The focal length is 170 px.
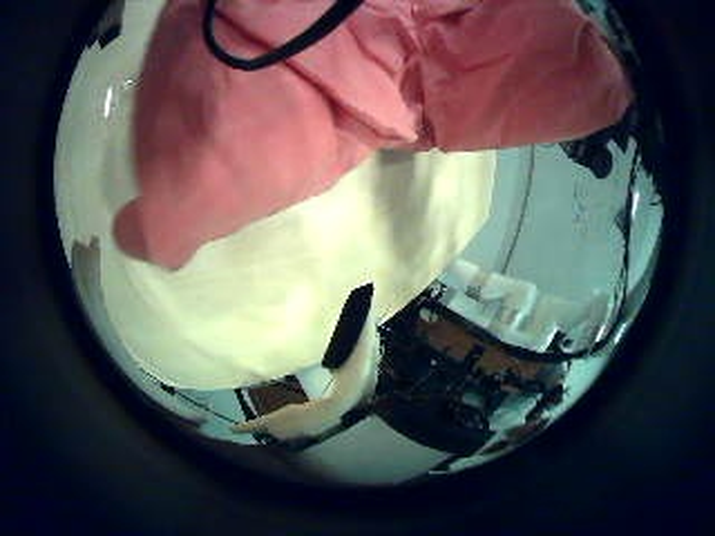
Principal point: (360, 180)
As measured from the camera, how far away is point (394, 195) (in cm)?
22.2

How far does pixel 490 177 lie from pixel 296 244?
26.28 inches

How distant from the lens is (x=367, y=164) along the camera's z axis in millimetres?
187

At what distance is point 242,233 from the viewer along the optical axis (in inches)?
4.77

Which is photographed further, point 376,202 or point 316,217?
point 376,202

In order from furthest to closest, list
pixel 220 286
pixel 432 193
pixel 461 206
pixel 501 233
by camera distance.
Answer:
1. pixel 501 233
2. pixel 461 206
3. pixel 432 193
4. pixel 220 286

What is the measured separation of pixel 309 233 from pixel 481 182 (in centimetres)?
52.5

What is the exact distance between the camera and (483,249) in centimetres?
106.7

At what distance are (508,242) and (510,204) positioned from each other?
0.953 feet

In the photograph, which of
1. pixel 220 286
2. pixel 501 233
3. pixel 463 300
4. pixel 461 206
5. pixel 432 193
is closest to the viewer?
pixel 220 286

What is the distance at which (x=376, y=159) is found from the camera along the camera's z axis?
0.193 m

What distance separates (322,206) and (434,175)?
201mm

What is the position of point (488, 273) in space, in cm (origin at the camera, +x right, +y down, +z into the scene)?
(35.8, 25.9, 36.0)

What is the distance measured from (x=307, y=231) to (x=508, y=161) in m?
1.192

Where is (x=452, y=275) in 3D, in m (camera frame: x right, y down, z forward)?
(0.271, 0.279, 0.416)

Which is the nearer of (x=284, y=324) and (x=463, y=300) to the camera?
(x=284, y=324)

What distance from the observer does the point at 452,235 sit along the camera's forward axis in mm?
378

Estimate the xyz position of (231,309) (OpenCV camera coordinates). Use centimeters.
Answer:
(-13.0, 13.0, 11.5)

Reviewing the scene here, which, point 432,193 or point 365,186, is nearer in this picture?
point 365,186

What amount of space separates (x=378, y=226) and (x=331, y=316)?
0.146 meters

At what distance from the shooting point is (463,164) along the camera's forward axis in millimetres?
347

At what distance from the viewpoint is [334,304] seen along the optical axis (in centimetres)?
19.3

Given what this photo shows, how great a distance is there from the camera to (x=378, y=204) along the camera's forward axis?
0.208 metres
